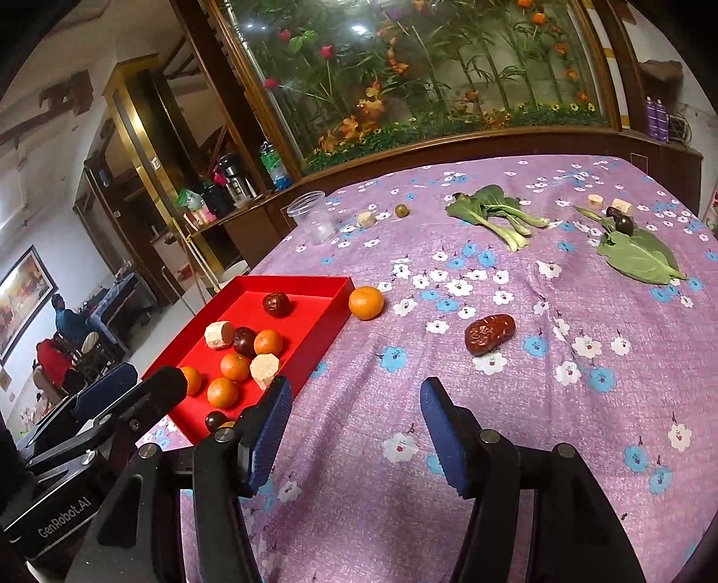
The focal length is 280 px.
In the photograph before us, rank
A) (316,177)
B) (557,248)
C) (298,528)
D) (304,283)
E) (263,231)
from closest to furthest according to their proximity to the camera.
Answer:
(298,528) → (557,248) → (304,283) → (316,177) → (263,231)

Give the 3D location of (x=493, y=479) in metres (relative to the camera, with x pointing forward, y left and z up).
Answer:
(0.057, -0.037, -0.046)

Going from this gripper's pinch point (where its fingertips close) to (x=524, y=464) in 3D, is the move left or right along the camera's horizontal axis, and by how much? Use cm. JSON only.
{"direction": "right", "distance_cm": 5.1}

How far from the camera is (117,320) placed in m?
2.71

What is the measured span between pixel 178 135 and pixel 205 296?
1.55 m

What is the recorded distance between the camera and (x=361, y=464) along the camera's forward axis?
17.1 cm

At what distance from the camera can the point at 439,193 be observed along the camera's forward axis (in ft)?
1.59

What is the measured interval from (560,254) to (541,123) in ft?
3.98

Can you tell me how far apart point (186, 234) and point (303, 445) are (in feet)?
7.33

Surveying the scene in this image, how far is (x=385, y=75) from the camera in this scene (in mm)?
951

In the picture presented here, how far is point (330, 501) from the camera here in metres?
0.15

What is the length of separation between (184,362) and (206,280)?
7.015 feet

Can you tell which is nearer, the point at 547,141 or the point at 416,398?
the point at 416,398

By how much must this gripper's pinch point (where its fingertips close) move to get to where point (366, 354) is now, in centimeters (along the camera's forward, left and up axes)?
(11.9, -1.0, -0.4)

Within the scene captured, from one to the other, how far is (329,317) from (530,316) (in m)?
0.19

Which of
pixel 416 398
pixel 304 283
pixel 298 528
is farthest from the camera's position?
pixel 304 283

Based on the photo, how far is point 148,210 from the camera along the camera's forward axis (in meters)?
3.41

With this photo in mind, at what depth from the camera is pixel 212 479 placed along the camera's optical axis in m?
0.05

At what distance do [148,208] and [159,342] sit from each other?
2.60m

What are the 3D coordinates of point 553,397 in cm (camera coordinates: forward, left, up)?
(14.7, -13.7, -6.1)

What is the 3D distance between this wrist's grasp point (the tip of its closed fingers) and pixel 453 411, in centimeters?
5.1

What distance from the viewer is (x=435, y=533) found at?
4.57 inches

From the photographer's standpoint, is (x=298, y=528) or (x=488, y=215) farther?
(x=488, y=215)

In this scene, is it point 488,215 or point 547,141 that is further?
point 547,141

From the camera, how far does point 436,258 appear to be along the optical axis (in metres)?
0.33

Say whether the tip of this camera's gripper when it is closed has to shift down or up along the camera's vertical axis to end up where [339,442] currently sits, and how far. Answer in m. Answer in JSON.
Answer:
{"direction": "down", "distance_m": 0.064}

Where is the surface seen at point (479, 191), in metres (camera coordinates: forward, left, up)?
(0.386, -0.204, 0.192)
